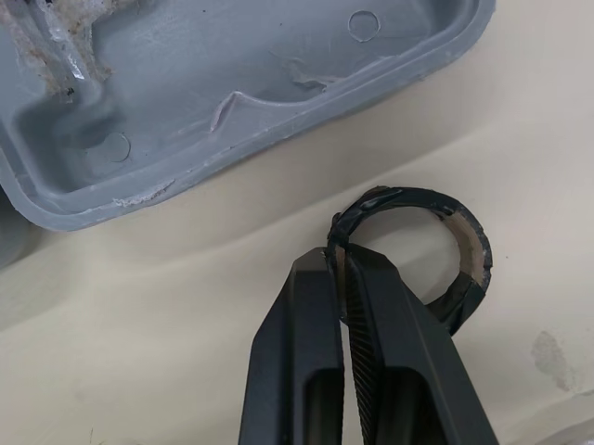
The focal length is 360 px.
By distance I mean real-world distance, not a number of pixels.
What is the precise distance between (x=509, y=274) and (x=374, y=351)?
5.9 cm

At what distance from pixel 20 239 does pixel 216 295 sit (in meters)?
0.06

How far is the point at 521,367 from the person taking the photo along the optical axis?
0.339ft

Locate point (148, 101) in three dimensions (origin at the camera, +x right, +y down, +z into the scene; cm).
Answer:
(-3.9, -3.2, 9.5)

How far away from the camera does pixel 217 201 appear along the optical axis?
0.10m

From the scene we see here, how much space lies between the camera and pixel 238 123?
8.4 cm

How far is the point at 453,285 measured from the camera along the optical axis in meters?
0.10

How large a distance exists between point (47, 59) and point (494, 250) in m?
0.13

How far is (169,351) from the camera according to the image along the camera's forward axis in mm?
109

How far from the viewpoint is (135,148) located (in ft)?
0.32

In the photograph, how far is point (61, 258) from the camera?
0.11 m

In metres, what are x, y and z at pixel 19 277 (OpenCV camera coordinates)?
(-0.085, 0.016, 0.110)

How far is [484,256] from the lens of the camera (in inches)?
3.65

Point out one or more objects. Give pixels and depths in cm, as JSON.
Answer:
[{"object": "tape roll", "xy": [469, 245], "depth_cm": 9.7}]

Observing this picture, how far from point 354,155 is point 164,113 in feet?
0.17
